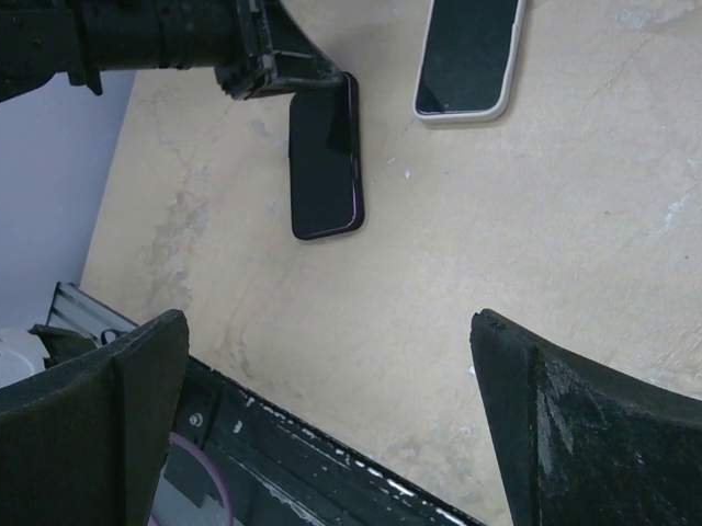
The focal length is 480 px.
Along the camera's viewing axis, the spot at (574, 471) is 8.7 cm out.
Along the camera's viewing axis, the spot at (109, 134) is 69.2 cm out.
Along the camera's viewing axis, the spot at (37, 448) is 7.1 cm out.
Along the camera's viewing axis, the spot at (676, 155) is 29.6 cm out.
Along the camera's viewing axis, the spot at (692, 441) is 5.9 cm out.
Along the camera's viewing axis, the spot at (48, 244) is 66.6 cm out.
From the viewpoint of this photo, the spot at (518, 411) is 11.3 cm away.
Going straight from the spot at (676, 155) to the spot at (692, 441) covers 29.8 cm.
